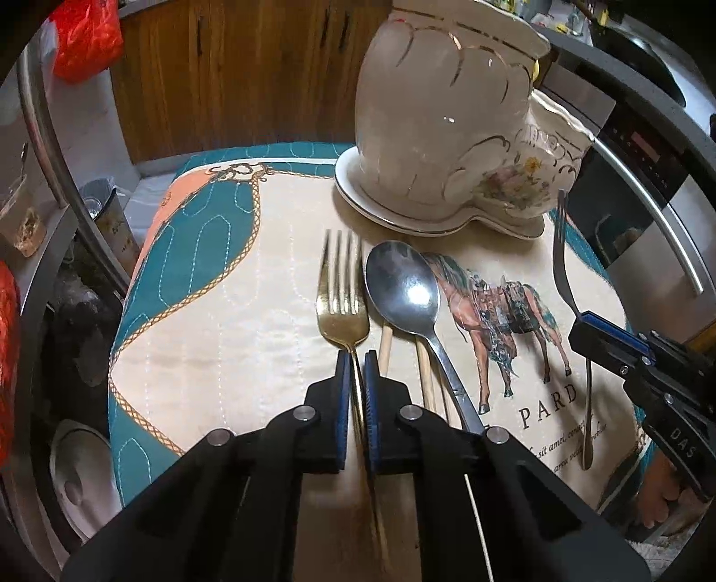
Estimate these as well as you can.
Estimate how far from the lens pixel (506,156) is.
11.8 cm
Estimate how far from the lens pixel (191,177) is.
17.8 cm
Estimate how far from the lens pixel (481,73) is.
7.8 cm
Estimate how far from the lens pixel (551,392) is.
13.8 cm
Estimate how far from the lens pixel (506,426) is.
12.3 cm
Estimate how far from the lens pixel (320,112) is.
84.9 cm
